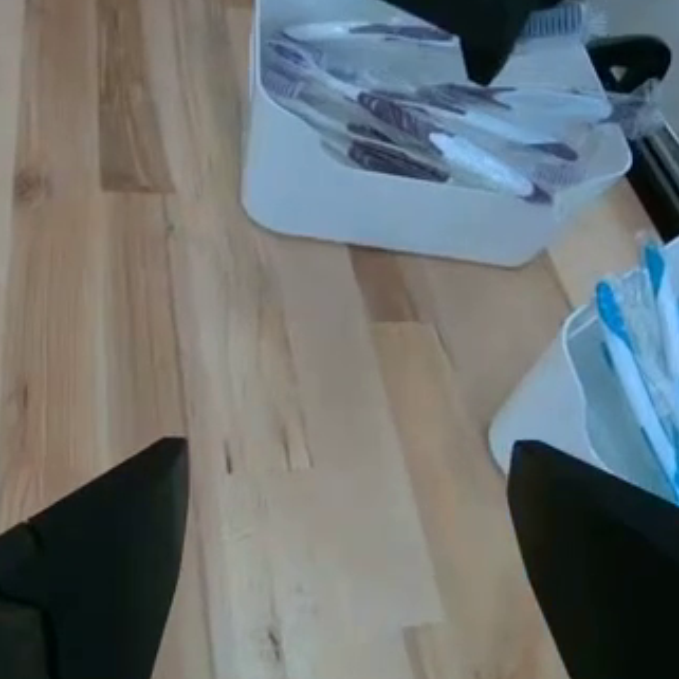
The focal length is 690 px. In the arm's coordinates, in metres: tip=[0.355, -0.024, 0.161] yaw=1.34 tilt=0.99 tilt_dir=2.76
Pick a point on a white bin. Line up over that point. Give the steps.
White bin: at (312, 197)
Where the gripper would land: (204, 674)
Error right in the picture ≈ 0.033 m
Error up in the picture ≈ 0.216 m
Picture right, in the arm's axes = (cos(yaw), sin(yaw)) = (cos(1.34), sin(1.34)) = (0.229, 0.973)
Picture up, in the arm's axes = (-sin(yaw), cos(yaw)) = (-0.973, 0.229)
Move = error right · picture right + error up · picture up = 0.033 · (0.229, 0.973) + 0.216 · (-0.973, 0.229) = (-0.203, 0.082) m
New position = tip + move = (0.355, -0.024) + (-0.203, 0.082) = (0.152, 0.058) m
Distance to move = √((-0.203)² + 0.082²) = 0.219 m
Already lined up (within 0.02 m)? 0.219 ≥ 0.02, so no
